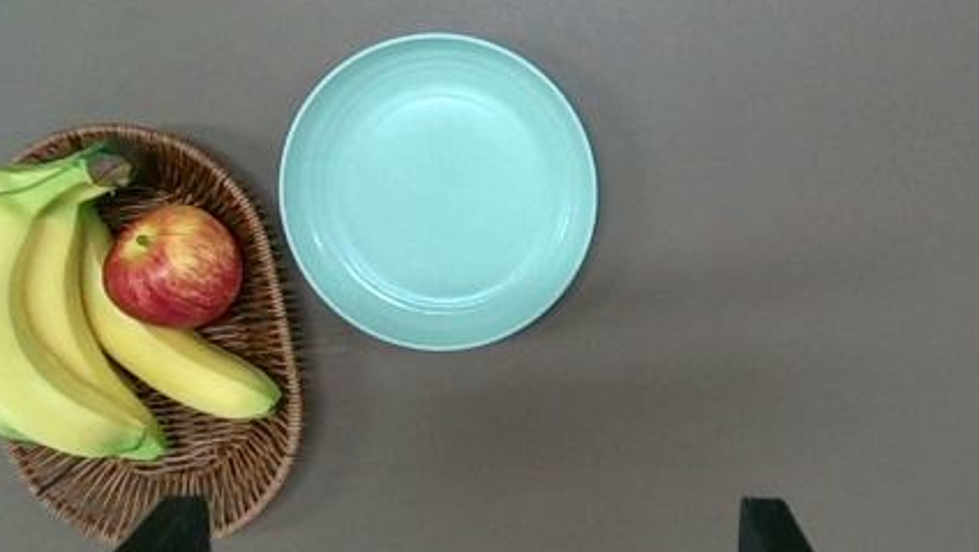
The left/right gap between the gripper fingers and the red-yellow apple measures 19.9 cm to the left.
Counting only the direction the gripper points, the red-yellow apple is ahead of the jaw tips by 35.3 cm.
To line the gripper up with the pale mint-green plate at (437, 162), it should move 5.1 cm to the left and 3.7 cm up.
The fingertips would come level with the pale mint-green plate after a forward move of 40.8 cm.
